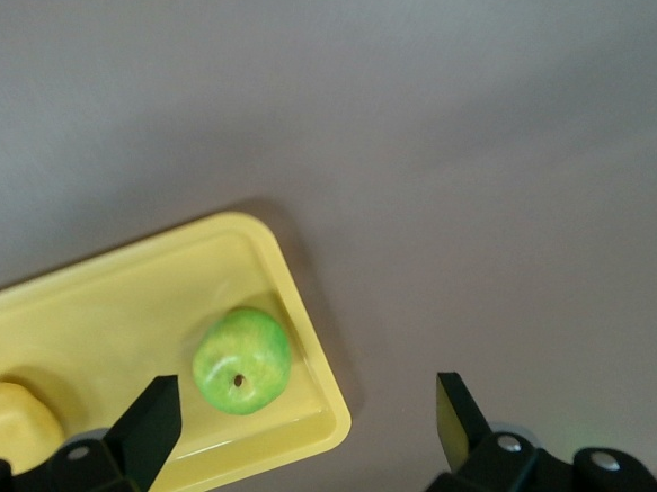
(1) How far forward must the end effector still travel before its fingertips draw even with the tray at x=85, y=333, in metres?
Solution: About 0.218 metres.
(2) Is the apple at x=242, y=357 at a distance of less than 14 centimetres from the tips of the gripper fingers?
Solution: No
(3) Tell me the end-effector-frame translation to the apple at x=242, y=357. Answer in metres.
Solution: Move 0.060 metres left, 0.062 metres down and 0.163 metres forward.
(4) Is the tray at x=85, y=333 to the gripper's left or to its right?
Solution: I'm going with left.
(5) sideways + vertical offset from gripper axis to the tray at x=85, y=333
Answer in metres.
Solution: To center the tray at x=85, y=333 on the tool axis, the gripper moves 0.212 metres left and 0.064 metres down.
